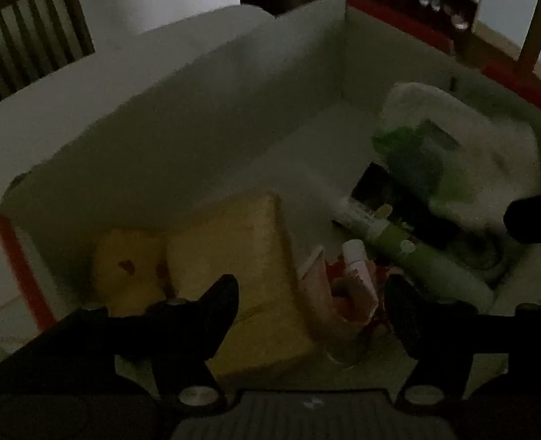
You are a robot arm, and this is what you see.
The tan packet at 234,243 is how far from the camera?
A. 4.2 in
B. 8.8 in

B

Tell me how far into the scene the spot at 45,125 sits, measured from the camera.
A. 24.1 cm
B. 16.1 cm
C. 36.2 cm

C

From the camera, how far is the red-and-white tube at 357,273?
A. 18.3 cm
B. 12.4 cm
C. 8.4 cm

A

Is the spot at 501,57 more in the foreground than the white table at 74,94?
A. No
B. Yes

A

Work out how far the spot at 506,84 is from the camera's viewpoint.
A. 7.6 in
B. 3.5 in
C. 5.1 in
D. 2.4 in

A

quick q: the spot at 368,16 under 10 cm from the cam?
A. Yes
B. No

B

